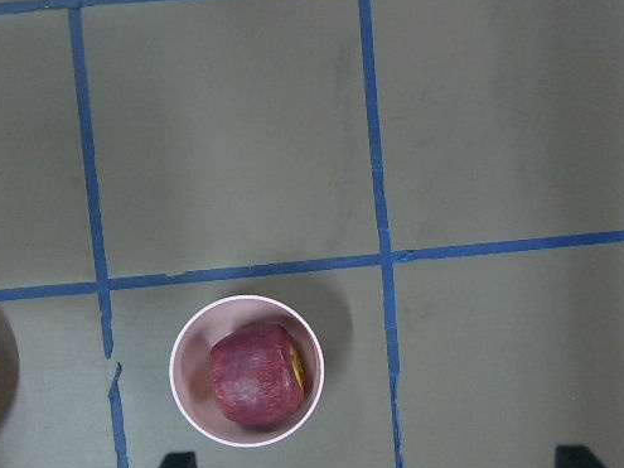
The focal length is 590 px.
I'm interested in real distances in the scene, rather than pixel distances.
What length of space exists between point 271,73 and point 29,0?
0.685ft

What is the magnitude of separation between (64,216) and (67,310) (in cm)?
8.0

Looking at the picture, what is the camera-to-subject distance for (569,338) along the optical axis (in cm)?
50.6

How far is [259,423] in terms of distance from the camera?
1.492ft

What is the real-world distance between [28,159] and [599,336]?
1.687ft

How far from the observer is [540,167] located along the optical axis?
0.503 meters

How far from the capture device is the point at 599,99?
0.502 meters

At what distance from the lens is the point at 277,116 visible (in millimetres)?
501

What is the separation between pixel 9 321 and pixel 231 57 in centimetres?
29.2

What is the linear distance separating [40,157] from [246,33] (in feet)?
0.660

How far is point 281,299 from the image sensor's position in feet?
1.662

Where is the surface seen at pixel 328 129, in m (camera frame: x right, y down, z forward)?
(0.014, -0.089, 0.501)

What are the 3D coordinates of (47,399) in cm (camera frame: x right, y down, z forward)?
(-22.7, 14.2, 50.4)

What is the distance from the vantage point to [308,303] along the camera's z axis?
1.661ft

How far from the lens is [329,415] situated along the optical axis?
50.8cm

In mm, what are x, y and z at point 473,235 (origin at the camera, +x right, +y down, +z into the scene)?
(140, 1, 504)

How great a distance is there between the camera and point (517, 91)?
50.1cm

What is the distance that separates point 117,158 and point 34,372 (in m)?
0.196
